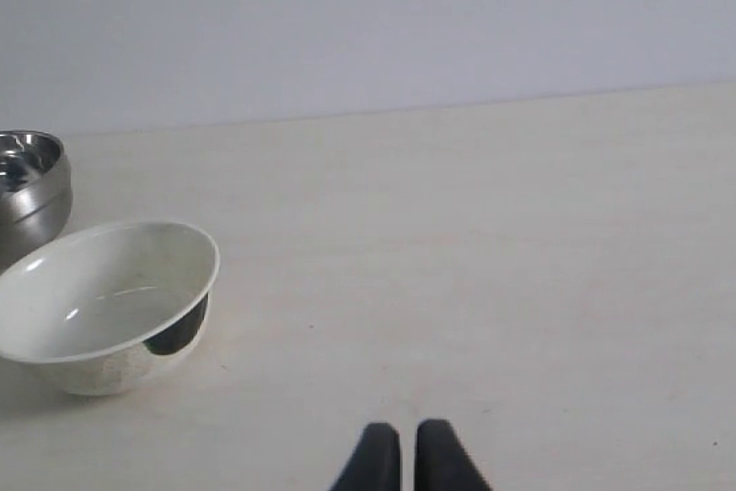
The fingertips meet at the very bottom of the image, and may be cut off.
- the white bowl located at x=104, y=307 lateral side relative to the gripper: Left.
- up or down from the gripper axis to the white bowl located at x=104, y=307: Down.
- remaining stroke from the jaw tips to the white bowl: 11.2 inches.
